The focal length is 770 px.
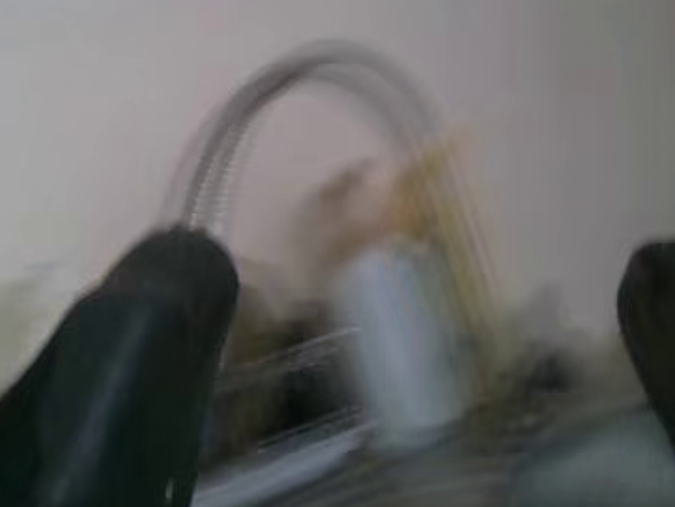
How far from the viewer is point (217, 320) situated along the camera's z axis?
0.097 metres

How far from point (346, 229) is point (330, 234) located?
1.6 centimetres

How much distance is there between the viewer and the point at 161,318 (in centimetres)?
7.6

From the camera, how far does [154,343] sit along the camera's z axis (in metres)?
0.073

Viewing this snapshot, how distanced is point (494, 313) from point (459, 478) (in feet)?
0.636

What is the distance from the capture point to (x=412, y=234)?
593 millimetres

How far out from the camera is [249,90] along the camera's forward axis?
592 millimetres

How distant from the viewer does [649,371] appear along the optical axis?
9.8 centimetres

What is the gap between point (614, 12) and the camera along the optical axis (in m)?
0.780

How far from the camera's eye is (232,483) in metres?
0.501

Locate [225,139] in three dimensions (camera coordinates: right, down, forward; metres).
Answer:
(-0.086, -0.087, 0.578)

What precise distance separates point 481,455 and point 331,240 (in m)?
0.188

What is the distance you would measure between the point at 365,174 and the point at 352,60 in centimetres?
10.4

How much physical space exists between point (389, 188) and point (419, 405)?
6.96 inches

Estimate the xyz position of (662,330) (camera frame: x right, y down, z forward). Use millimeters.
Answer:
(40, 9, 92)

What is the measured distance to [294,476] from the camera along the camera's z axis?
51.4 cm

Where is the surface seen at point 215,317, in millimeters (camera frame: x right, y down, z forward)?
(-15, 8, 96)
